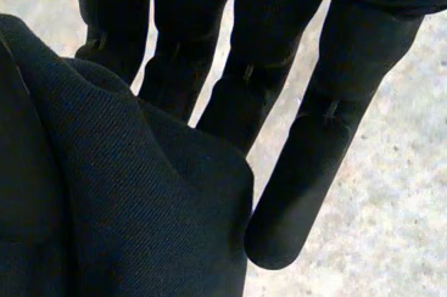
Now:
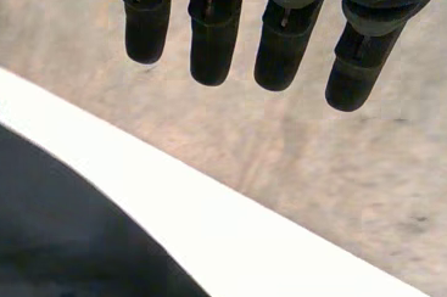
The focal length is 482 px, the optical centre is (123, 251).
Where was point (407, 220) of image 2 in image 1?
out of view
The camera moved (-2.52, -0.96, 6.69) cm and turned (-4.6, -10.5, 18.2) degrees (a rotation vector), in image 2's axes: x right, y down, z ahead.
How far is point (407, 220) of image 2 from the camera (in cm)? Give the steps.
In image 1: out of view, so can't triangulate
Depth ≈ 57.0 cm
